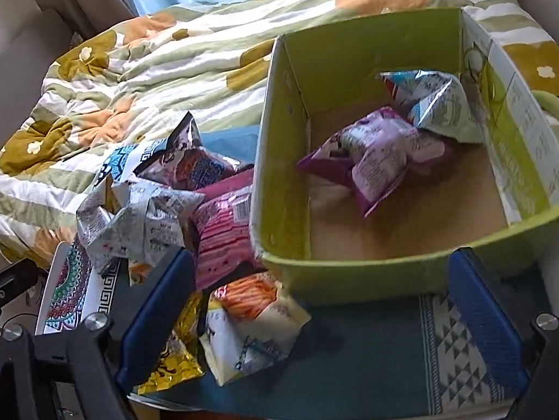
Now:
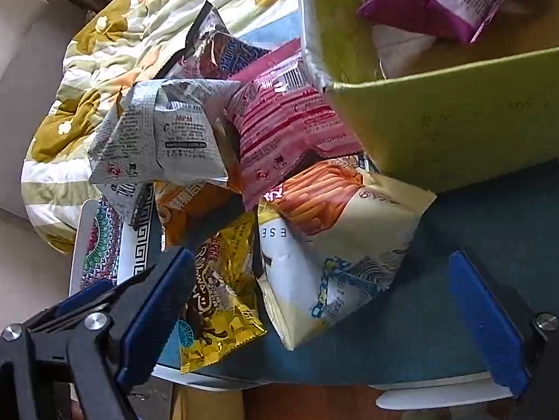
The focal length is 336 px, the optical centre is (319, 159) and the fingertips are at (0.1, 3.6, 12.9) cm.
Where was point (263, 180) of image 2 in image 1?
[212, 273]
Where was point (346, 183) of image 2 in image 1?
[265, 296]
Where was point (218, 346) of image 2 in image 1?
[169, 378]
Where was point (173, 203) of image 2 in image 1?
[143, 272]
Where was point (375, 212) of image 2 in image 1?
[278, 319]
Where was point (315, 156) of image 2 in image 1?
[249, 266]
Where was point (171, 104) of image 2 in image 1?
[157, 212]
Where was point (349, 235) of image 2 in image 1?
[262, 326]
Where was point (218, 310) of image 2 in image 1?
[171, 355]
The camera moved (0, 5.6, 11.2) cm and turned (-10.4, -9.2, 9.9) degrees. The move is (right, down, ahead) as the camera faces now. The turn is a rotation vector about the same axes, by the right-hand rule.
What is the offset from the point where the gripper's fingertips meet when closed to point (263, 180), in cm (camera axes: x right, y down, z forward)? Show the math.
Match in image 1: (212, 273)
Lens distortion: too large to triangulate
Estimated depth ≈ 25.2 cm
Right of the camera = (x - centre x) × depth / focal length = (263 - 319) × 25.2 / 336 = -4.2 cm
Down from the camera = (y - centre y) × depth / focal length = (180 - 159) × 25.2 / 336 = 1.6 cm
Offset = (right, down, depth) - fingertips = (-4.2, 1.6, 25.2) - (0.1, 3.6, 12.9) = (-4.3, -2.0, 12.3) cm
Between the fingers? no
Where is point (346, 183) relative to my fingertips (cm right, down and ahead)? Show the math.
Match in image 1: (265, 296)
Lens distortion: too large to triangulate
Estimated depth ≈ 17.0 cm
Right of the camera = (x - centre x) × depth / focal length = (346 - 319) × 17.0 / 336 = 1.4 cm
Down from the camera = (y - centre y) × depth / focal length = (183 - 159) × 17.0 / 336 = 1.2 cm
Offset = (right, down, depth) - fingertips = (1.4, 1.2, 17.0) - (0.1, 3.6, 12.9) = (1.3, -2.4, 4.1) cm
Between the fingers? no
